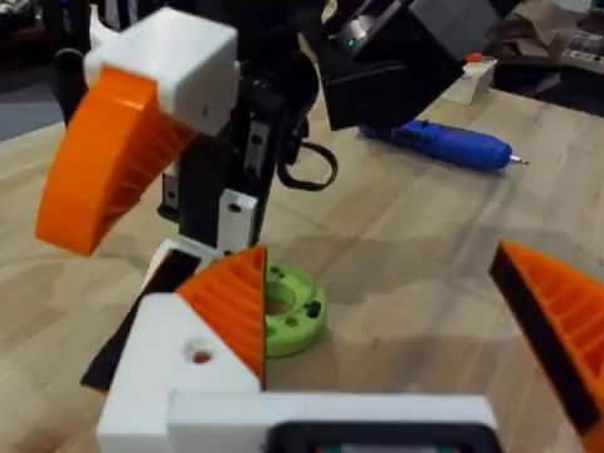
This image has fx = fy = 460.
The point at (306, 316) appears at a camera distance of 333 mm.
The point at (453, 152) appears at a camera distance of 584 mm.
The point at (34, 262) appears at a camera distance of 383 mm.
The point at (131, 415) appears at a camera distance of 94 mm.
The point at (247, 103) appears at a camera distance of 211 mm.
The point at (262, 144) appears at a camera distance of 213 mm.
